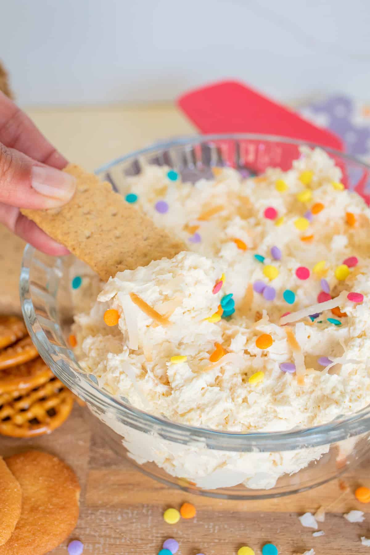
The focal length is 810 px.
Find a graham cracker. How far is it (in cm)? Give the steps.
Location: (104, 228)
Edge pixels: (22, 209), (171, 257)
Apparent size = √((171 − 22)² + (257 − 209)²) = 157 px
Real size ≈ 5.6 cm
Distance = focal length × real size ÷ apparent size = 810 × 5.6 ÷ 157 = 28.9 cm
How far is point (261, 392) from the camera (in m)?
0.259
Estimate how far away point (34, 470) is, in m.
0.292
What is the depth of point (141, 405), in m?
0.259
